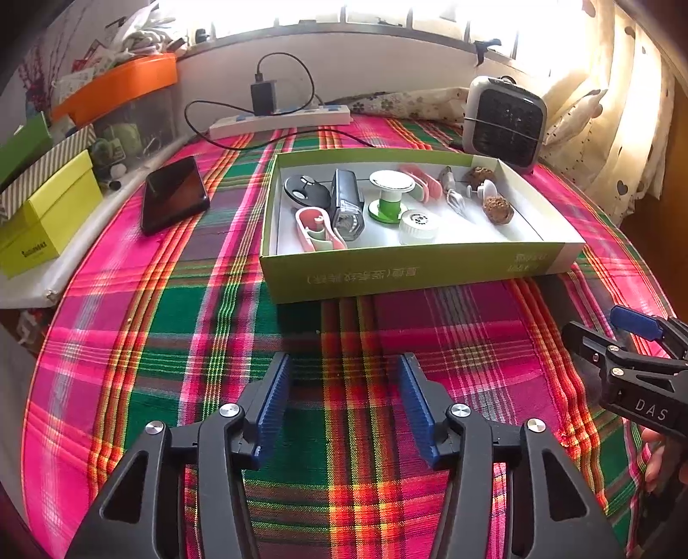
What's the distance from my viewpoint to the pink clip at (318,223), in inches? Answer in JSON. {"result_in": 6.8}
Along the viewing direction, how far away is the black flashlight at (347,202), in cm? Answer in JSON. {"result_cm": 16.9}
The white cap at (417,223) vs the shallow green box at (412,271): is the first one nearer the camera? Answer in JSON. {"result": false}
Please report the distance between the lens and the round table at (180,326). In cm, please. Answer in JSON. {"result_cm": 13.7}
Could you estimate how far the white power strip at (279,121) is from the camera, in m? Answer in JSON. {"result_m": 0.389}
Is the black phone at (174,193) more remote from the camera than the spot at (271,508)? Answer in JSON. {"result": true}
